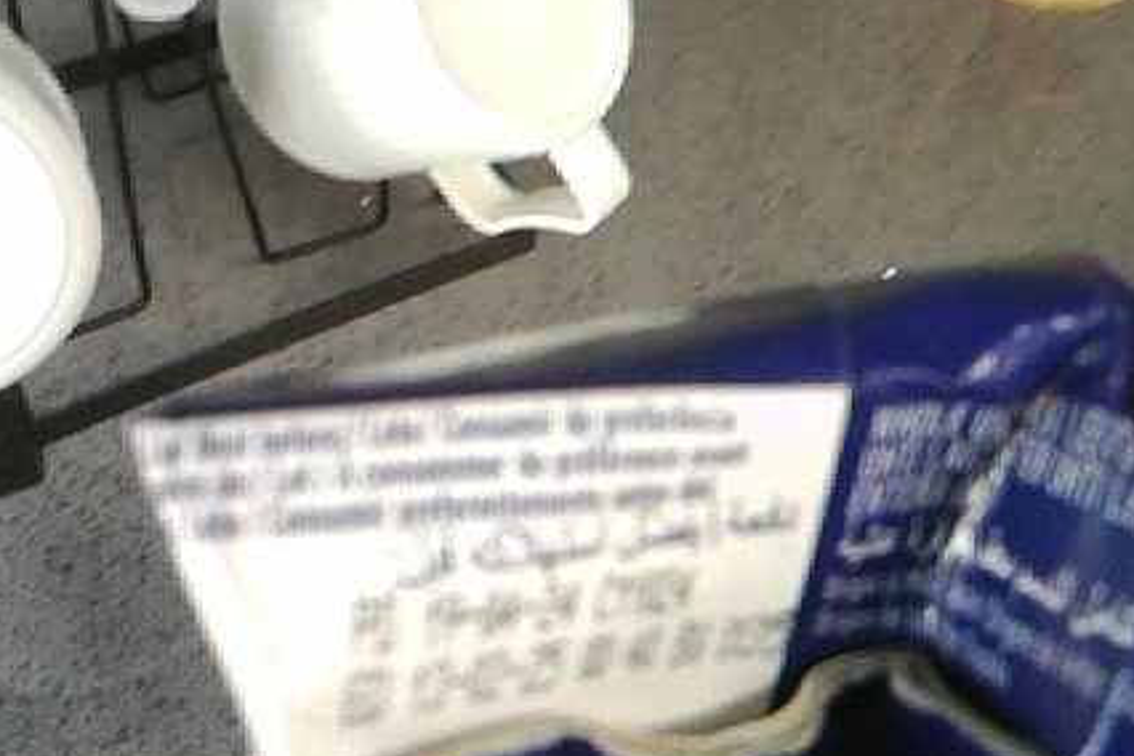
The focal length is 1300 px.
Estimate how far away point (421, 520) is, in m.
0.061
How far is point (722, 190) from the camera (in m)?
0.520
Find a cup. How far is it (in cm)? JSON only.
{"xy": [429, 17], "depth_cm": 33.2}
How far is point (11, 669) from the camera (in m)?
0.378
